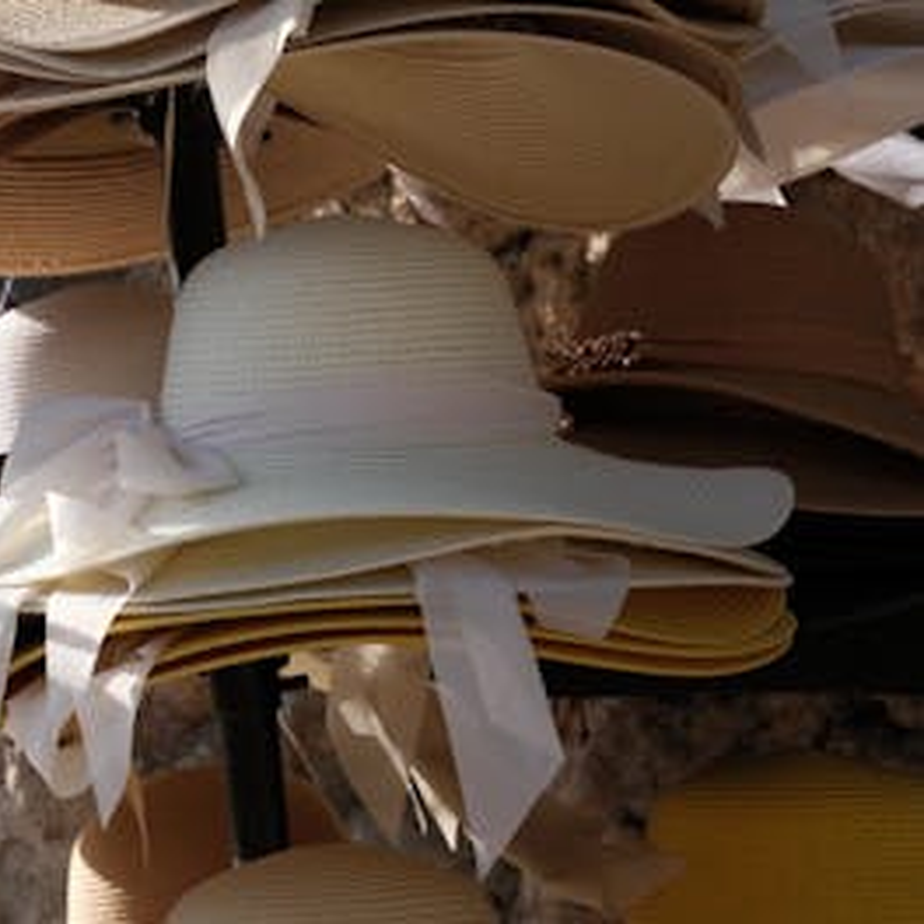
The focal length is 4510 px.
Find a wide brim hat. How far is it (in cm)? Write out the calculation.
Pixel: (400, 344)
Edge pixels: (169, 358), (785, 491)
Size in pixels = √((785 - 169)² + (491 - 358)²) = 630 px
True size ≈ 29.3 cm
Distance = focal length · true size / size in pixels = 4510 · 29.3 / 630 = 209.8 cm
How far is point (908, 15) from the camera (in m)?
2.33
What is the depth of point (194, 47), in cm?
208.3
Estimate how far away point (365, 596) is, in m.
2.03
